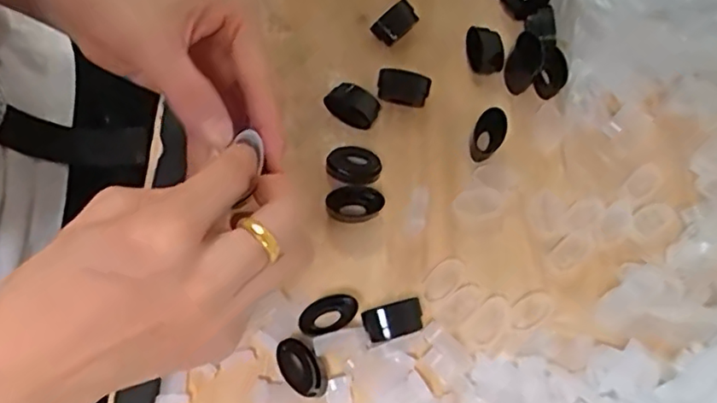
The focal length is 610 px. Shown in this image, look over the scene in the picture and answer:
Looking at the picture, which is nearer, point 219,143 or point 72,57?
point 219,143

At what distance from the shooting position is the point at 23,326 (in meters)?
0.216

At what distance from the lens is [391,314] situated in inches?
13.58

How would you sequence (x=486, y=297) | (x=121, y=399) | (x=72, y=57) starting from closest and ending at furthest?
1. (x=121, y=399)
2. (x=486, y=297)
3. (x=72, y=57)

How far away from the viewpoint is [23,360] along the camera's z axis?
21.6 centimetres

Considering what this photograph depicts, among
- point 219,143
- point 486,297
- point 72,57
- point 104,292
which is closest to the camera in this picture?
point 104,292

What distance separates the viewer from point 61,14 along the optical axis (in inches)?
11.95

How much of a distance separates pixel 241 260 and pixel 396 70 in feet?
0.702

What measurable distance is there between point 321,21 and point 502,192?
0.170 m

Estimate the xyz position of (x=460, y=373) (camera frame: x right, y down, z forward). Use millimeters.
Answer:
(57, 96, 340)

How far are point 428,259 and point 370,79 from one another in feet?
0.411

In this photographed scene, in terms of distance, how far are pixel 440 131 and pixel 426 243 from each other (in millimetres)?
81

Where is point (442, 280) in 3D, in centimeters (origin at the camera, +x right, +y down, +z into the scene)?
(5.1, 4.7, 36.5)

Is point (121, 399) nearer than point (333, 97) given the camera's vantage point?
Yes

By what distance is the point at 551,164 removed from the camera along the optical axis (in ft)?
1.302

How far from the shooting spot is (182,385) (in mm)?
328

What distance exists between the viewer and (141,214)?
0.213 metres

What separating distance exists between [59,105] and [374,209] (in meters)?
0.217

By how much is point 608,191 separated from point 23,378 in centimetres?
33.8

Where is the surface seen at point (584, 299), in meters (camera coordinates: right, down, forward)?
(0.137, 0.059, 0.367)

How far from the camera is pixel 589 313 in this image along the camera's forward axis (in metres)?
0.363

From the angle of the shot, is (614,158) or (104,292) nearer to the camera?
(104,292)

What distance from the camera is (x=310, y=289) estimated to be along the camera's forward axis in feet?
1.150
